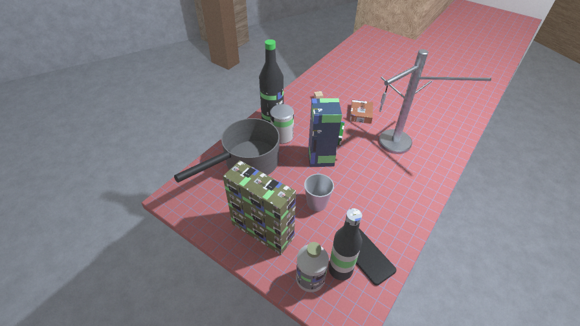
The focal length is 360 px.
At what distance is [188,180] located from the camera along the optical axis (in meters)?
1.053

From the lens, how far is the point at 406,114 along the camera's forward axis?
3.506ft

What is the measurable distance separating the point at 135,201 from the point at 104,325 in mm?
659

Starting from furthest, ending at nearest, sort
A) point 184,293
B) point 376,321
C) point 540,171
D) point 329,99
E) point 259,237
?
point 540,171
point 184,293
point 329,99
point 259,237
point 376,321

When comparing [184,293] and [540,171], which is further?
[540,171]

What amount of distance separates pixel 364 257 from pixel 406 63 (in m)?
0.952

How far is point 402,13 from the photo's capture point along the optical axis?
5.242 ft

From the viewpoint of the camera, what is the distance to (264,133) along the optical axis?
1.132 m

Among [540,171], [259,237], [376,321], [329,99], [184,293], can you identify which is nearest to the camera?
[376,321]

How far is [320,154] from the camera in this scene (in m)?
1.052

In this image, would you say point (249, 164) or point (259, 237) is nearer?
point (259, 237)

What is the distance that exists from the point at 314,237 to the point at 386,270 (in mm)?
194

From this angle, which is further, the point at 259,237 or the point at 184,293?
the point at 184,293

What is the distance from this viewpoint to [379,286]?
0.837 m

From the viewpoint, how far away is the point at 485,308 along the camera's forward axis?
5.216 ft

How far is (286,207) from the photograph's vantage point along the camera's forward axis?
77.4 cm

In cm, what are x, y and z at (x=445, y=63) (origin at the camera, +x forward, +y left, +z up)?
(150.1, -65.5, 42.0)

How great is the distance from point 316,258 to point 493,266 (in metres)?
1.386

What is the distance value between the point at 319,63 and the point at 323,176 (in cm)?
70.0

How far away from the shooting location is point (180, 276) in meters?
1.676

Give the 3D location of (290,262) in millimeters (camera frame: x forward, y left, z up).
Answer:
(877, -1, -245)

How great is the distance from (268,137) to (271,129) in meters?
0.044

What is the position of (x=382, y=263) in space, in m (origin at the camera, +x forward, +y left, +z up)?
(0.868, -0.225, -0.246)
